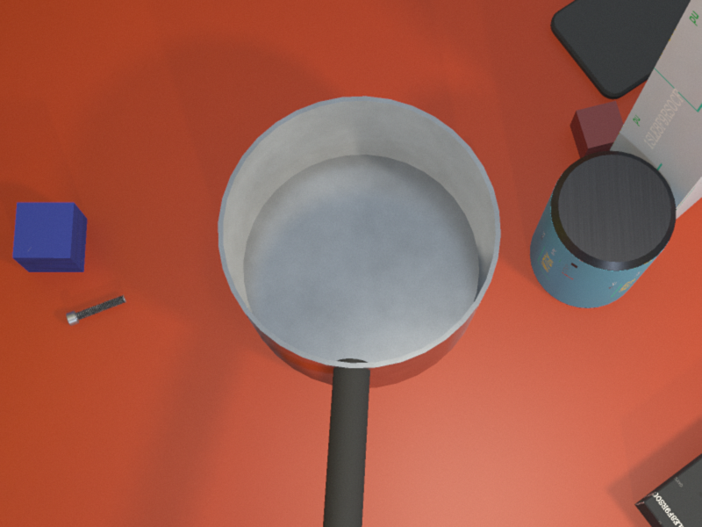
I'm wondering how far the pot at column 358, row 256 is from pixel column 74, row 184. Report lengths in millimetres.
204 mm

Estimate how far the cube at column 596, row 127 lies from the block at column 50, row 237 in the physical scene. Report lengths in millimetres.
369 mm

How far back from the lens is the bolt at column 93, row 310? Report lengths in millimetres.
810 mm

